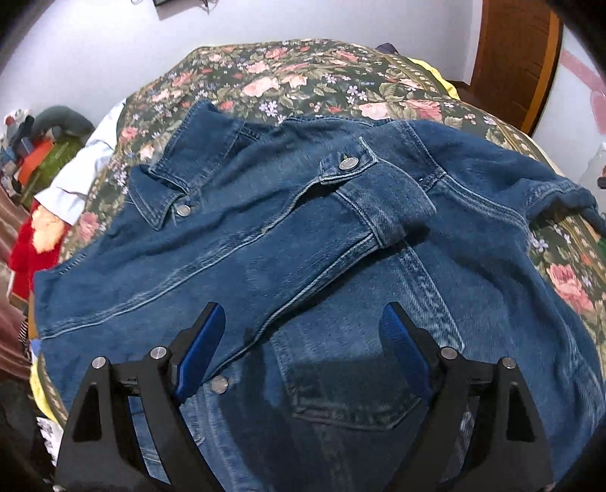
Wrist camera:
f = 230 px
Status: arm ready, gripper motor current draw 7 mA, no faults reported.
Depth reading at the buttoned cuff at (349, 165)? Reply in plain English.
Answer:
Roughly 17.2 centimeters from the viewpoint.
Determine whether the spot at (352, 386) is positioned at a distance of less than 5 centimeters from the camera. True or false?
Answer:
False
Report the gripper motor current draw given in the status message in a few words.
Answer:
7 mA
How far does the camera sit from the blue denim jacket at (303, 235)? Reply in plain English.
Answer:
Around 17.2 centimeters.
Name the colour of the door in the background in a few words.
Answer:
Brown
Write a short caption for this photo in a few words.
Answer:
Denim jacket laid on a floral bedspread
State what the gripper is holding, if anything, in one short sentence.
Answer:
The gripper doesn't appear to be holding anything.
